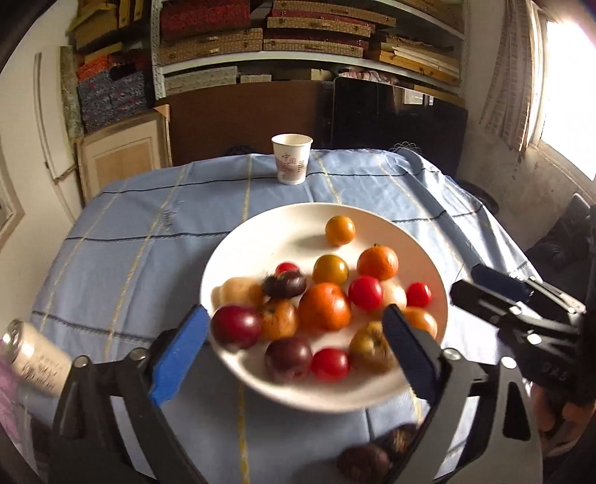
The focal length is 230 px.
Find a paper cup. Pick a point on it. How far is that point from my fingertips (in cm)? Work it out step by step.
Where the fingertips would meet: pixel (294, 305), depth ≈ 13.1 cm
Paper cup: pixel (290, 148), depth ≈ 36.4 cm
Forward = object depth − fingertip depth = 36.4 − 13.1 = 23.3 cm
Right of the fingertips ≈ -0.6 cm
Down from the fingertips ≈ -19.8 cm
Distance = √(forward² + right² + down²) = √(23.3² + (-0.6)² + (-19.8)²) = 30.6 cm
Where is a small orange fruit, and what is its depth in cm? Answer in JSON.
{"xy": [377, 261], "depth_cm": 22.1}
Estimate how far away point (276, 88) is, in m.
0.950
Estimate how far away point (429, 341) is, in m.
0.075
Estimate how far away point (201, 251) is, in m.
0.286
